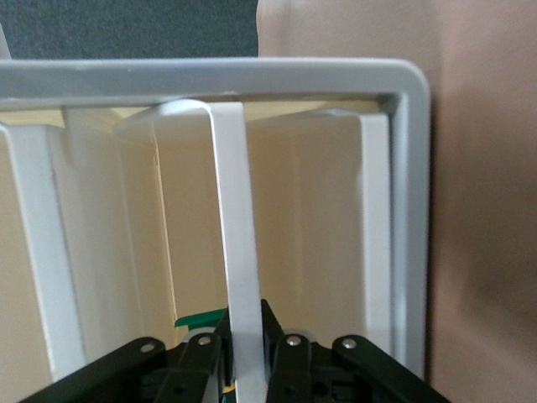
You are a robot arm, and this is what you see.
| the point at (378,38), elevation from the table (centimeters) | 0.0 |
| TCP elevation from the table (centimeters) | 8.4 |
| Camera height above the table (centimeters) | 10.5 |
